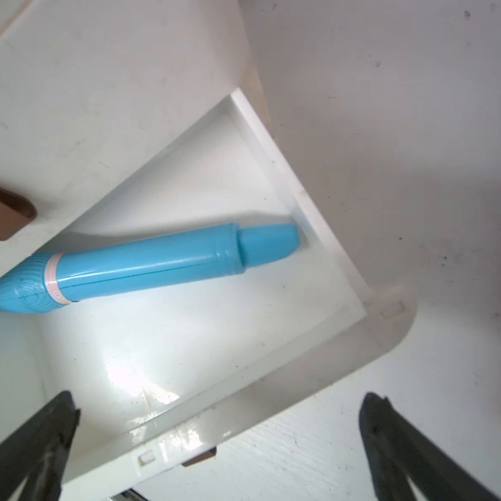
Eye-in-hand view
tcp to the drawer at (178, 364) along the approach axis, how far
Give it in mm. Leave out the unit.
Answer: 82
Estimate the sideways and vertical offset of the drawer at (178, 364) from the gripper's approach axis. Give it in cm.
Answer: left by 2.6, down by 7.0
